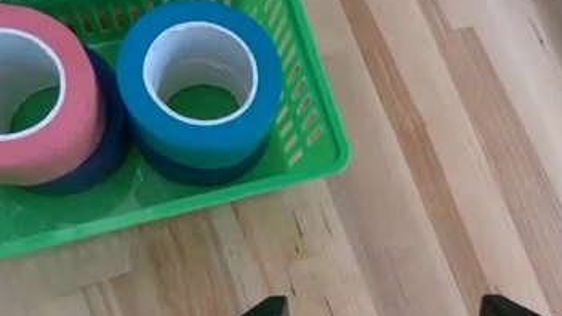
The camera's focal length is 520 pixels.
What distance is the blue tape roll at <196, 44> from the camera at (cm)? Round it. The camera is 21 cm from the blue tape roll at <196, 44>.
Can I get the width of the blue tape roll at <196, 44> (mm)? I'd put it at 58 mm.
